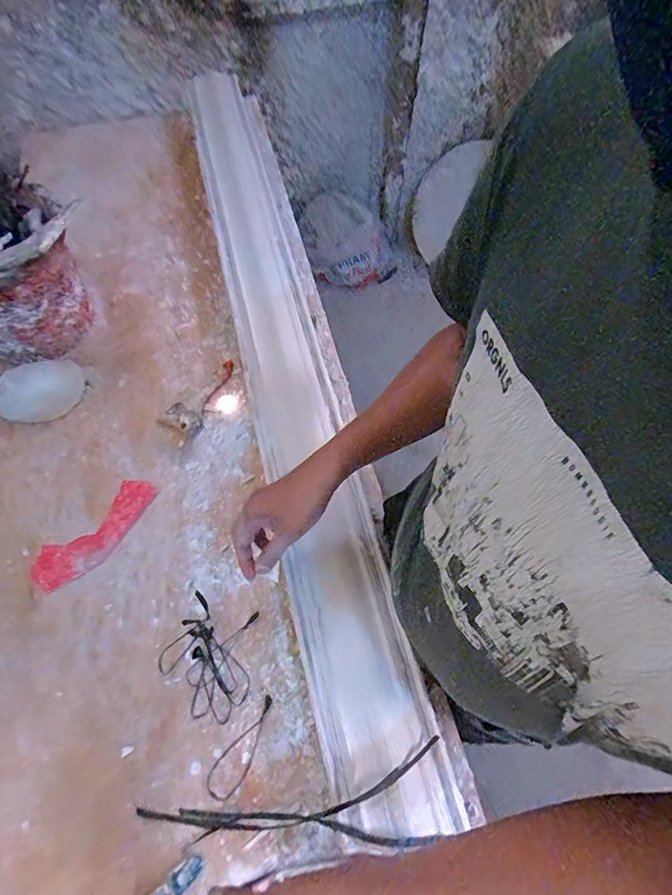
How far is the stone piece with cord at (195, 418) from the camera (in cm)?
76.7
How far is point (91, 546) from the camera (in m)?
0.680
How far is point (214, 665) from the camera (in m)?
0.596
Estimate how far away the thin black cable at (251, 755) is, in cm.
55.2
